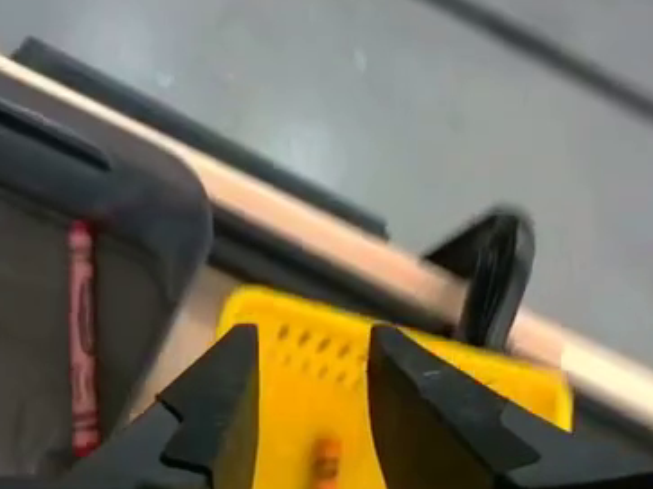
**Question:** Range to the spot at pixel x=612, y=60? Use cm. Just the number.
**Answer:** 152.1

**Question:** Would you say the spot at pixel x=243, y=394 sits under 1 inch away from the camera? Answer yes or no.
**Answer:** no

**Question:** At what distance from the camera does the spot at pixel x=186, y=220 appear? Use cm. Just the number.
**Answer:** 17.8

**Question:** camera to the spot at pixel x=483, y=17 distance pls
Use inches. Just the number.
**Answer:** 57.7

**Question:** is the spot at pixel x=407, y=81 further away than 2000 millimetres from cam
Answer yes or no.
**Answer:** no

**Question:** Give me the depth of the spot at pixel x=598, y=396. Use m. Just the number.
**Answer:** 0.246

